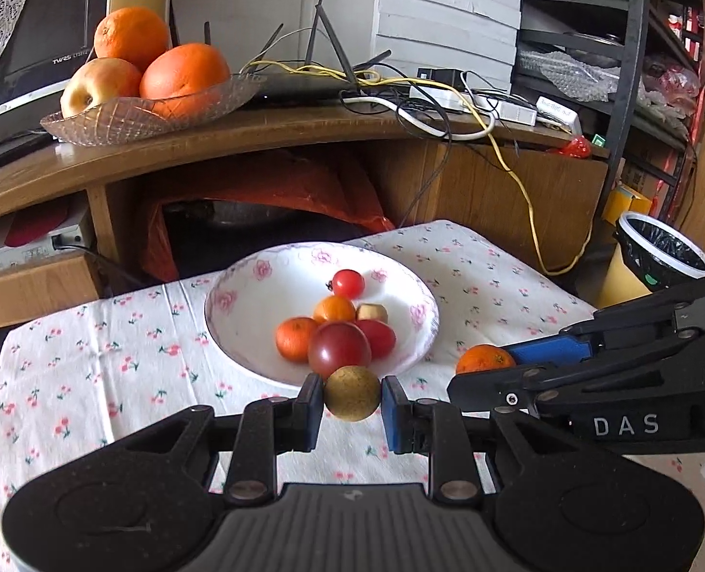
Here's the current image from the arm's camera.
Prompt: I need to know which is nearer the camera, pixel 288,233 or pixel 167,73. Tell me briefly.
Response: For pixel 288,233 versus pixel 167,73, closer to the camera is pixel 167,73.

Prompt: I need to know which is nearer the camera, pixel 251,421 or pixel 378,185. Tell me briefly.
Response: For pixel 251,421 versus pixel 378,185, closer to the camera is pixel 251,421.

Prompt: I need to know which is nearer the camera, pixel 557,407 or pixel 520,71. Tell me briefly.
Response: For pixel 557,407 versus pixel 520,71, closer to the camera is pixel 557,407.

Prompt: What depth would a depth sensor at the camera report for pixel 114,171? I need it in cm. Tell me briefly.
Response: Pixel 114,171 appears at a camera distance of 25.1 centimeters.

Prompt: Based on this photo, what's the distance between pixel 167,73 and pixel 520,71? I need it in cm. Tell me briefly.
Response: A straight line from pixel 167,73 to pixel 520,71 would be 85.6 centimeters long.

